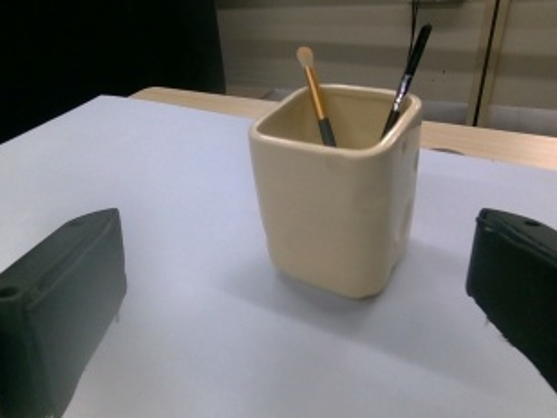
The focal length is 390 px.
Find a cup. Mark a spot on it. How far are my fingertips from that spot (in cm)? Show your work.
Where the fingertips would meet: at (292, 222), depth ≈ 11.2 cm
Cup: at (335, 192), depth ≈ 20.1 cm
Ahead = object depth - fingertip depth = 20.1 - 11.2 = 8.9 cm
Right of the fingertips ≈ 2.9 cm
Down from the fingertips ≈ -1.0 cm
Total distance = sqrt(ahead^2 + right^2 + down^2) = sqrt(8.9^2 + 2.9^2 + (-1.0)^2) = 9.4 cm
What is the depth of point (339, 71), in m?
1.555
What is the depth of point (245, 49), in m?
1.708
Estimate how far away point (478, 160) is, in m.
0.359
